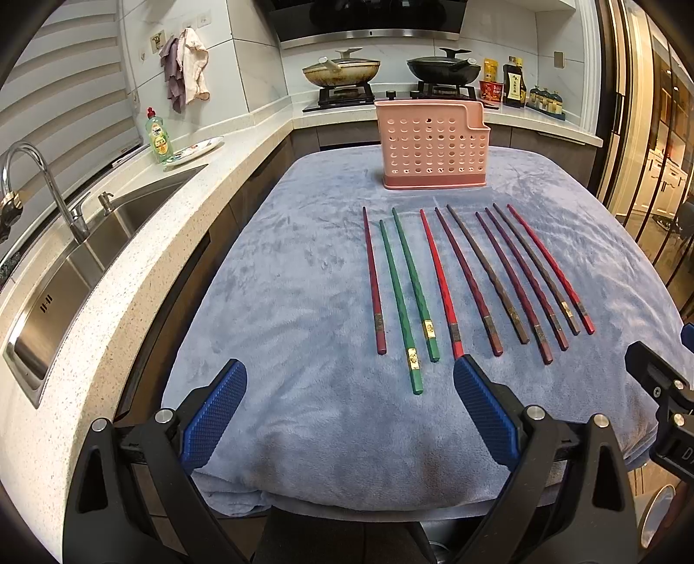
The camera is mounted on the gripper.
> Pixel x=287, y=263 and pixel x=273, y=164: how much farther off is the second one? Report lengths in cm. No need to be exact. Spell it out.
Thirty-two centimetres.
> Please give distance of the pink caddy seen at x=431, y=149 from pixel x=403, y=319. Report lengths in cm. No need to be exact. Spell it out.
Twenty-eight centimetres.
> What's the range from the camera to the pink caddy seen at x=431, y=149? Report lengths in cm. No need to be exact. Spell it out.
Thirty-seven centimetres.
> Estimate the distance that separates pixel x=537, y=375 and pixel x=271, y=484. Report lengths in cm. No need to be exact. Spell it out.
Twenty-three centimetres.
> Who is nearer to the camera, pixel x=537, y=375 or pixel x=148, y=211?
Pixel x=537, y=375.
